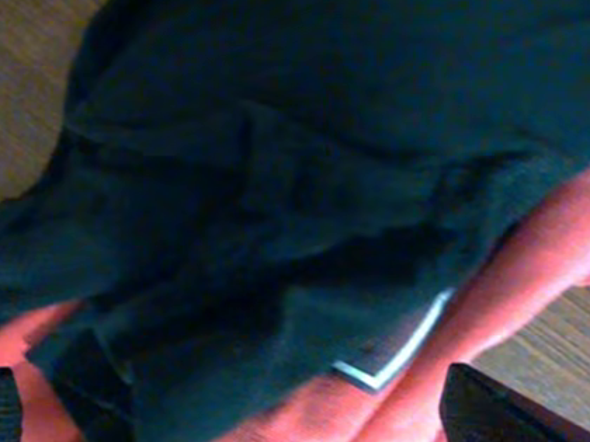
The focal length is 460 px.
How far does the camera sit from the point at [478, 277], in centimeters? The depth is 13.4 cm.
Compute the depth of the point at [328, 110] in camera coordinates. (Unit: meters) The camera is 0.142 m from the point at [328, 110].
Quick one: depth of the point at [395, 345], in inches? Maybe 5.1 in.
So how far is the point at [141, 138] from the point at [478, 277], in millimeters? Looks like 108 mm.
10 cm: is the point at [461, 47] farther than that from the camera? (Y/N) Y
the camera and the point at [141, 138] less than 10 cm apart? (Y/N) N
